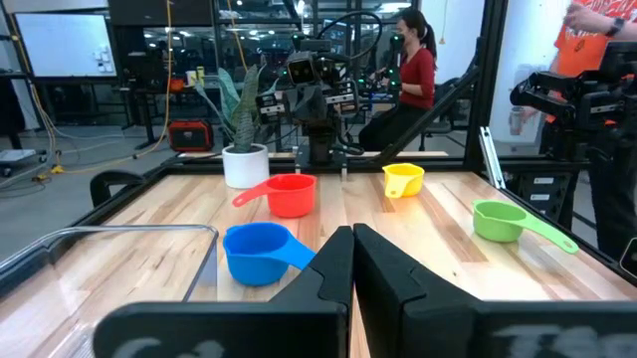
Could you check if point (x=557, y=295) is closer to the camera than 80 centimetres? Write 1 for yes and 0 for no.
1
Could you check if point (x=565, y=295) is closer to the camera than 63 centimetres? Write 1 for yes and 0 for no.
1
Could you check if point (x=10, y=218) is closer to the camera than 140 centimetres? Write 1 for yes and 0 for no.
0
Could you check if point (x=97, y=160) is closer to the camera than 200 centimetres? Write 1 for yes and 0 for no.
0
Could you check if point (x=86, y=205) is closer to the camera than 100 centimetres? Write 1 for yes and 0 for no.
0
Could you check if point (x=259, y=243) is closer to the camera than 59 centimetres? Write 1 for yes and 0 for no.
1
